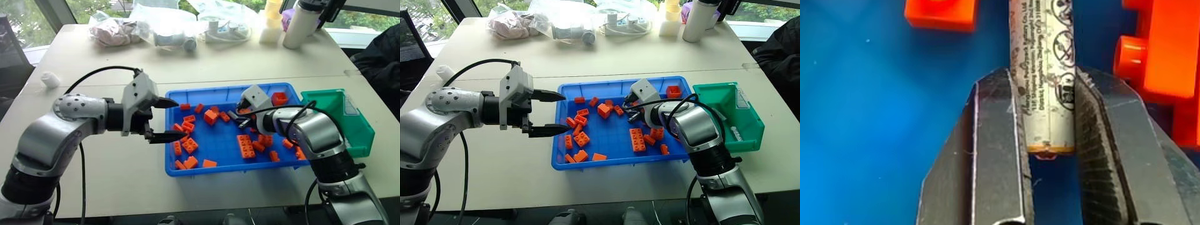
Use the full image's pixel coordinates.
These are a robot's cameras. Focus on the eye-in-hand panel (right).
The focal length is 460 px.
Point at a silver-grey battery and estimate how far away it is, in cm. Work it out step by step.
Location: (1044, 41)
Edges: (1010, 44), (1073, 41)
Size in pixels = √((1073 - 1010)² + (44 - 41)²) = 63 px
Actual size ≈ 1.3 cm
Depth = focal length · actual size / size in pixels = 460 · 1.3 / 63 = 9.5 cm
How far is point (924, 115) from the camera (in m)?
0.114
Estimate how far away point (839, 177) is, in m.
0.112
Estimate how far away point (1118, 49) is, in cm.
10.5
